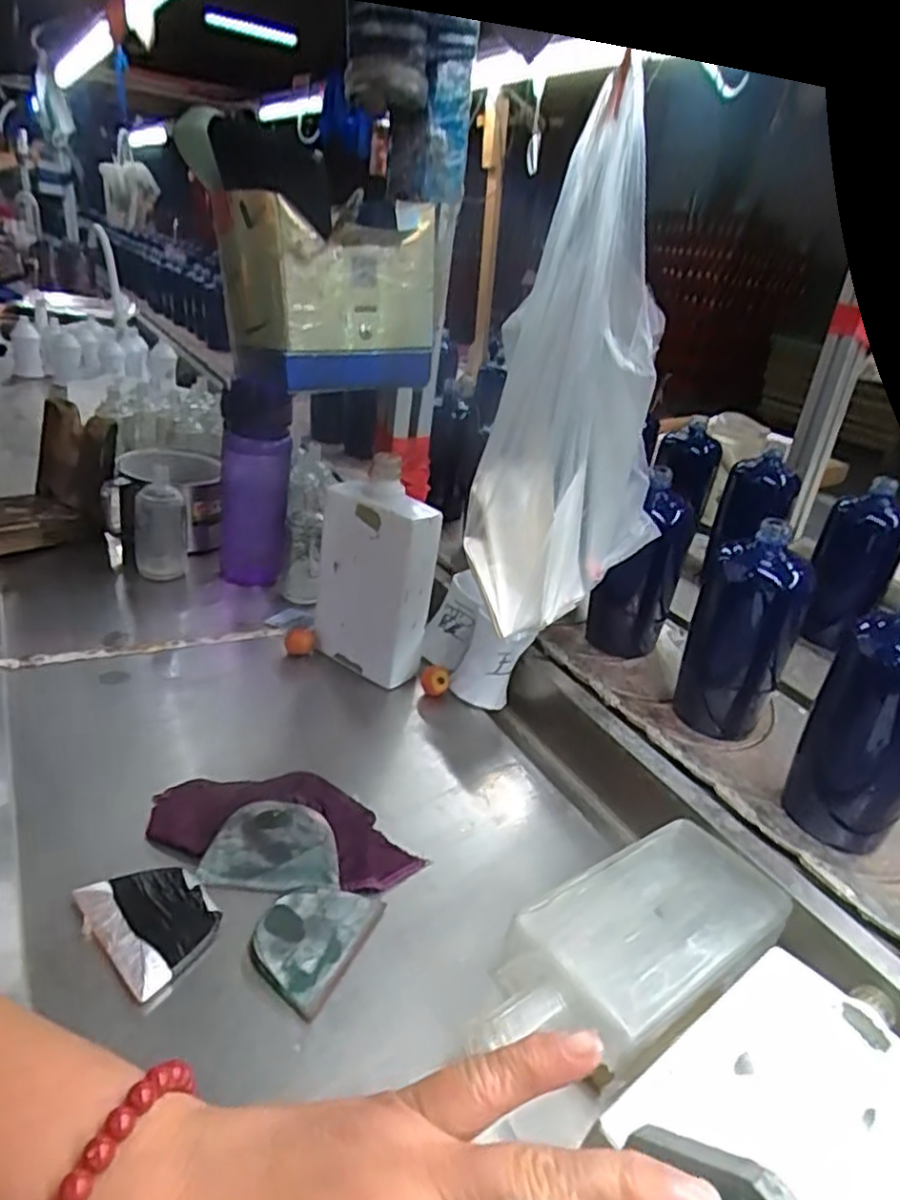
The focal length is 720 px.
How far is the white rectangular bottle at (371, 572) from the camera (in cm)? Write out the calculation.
Endpoints: (397, 481), (369, 682)
True size ≈ 19.3 cm
Apparent size = √((397 − 369)² + (682 − 481)²) = 203 px
Depth = focal length × true size ÷ apparent size = 720 × 19.3 ÷ 203 = 68.5 cm
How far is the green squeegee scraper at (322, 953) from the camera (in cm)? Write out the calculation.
Endpoints: (377, 896), (298, 1015)
True size ≈ 8.4 cm
Apparent size = √((377 − 298)² + (1015 − 896)²) = 143 px
Depth = focal length × true size ÷ apparent size = 720 × 8.4 ÷ 143 = 42.3 cm
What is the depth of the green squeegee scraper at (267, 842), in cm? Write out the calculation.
Endpoints: (197, 865), (339, 881)
True size ≈ 9.2 cm
Apparent size = √((339 − 197)² + (881 − 865)²) = 143 px
Depth = focal length × true size ÷ apparent size = 720 × 9.2 ÷ 143 = 46.3 cm
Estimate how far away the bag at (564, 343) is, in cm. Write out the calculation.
Endpoints: (604, 83), (585, 596)
True size ≈ 35.2 cm
Apparent size = √((604 − 585)² + (596 − 83)²) = 513 px
Depth = focal length × true size ÷ apparent size = 720 × 35.2 ÷ 513 = 49.4 cm
